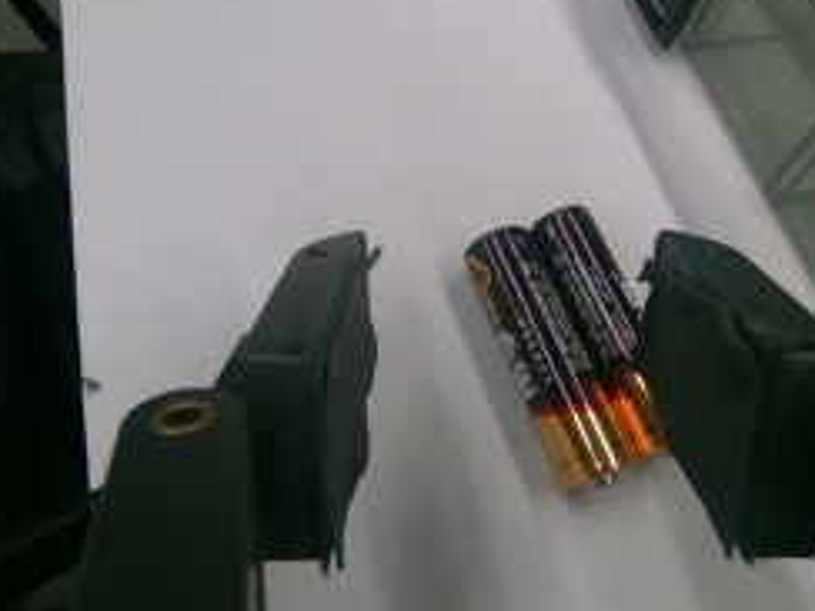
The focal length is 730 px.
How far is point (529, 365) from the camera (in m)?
0.130
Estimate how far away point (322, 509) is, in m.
0.069
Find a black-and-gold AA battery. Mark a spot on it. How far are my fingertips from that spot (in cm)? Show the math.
Where the fingertips would meet: pixel (504, 286), depth: about 11.2 cm
Black-and-gold AA battery: pixel (549, 362), depth: about 13.0 cm
Forward = object depth - fingertip depth = 13.0 - 11.2 = 1.8 cm
Right of the fingertips: about 1.0 cm
Down from the fingertips: about 1.5 cm
Distance = sqrt(forward^2 + right^2 + down^2) = sqrt(1.8^2 + 1.0^2 + 1.5^2) = 2.5 cm
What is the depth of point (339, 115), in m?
0.167
